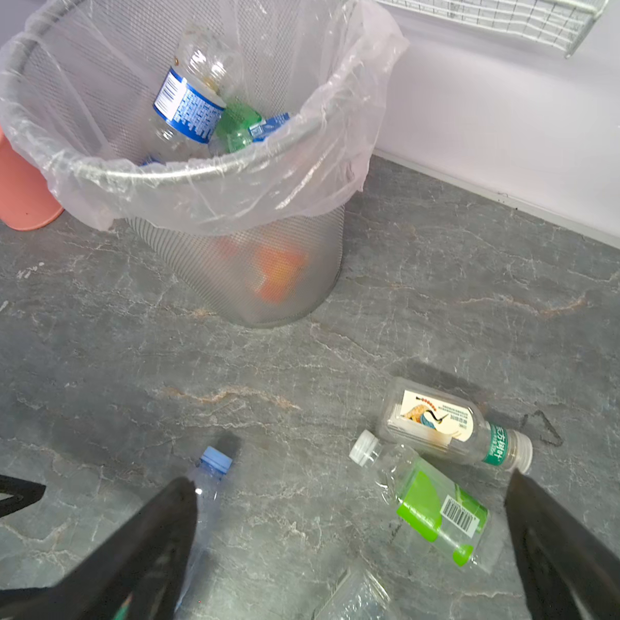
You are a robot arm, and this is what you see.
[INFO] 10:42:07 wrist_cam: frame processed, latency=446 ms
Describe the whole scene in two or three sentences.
A mesh waste bin with a clear plastic liner stands on a grey, marble-patterned floor near a white wall, with some plastic bottles inside it. More clear plastic bottles lie on the floor in front of the bin. Dark gripper fingers show at the lower edges of the view.
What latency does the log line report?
446 ms
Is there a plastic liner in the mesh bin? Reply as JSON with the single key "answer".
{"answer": "yes"}
In the approach direction, what's the distance between the fingertips and the green-labelled bottle at (435, 507)? [centimeters]
15.0cm.
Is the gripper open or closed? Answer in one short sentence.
The gripper is open.
The green-labelled bottle at (435, 507) left of the gripper?
No.
